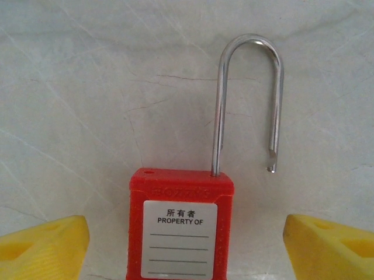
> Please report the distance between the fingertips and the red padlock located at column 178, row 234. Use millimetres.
9
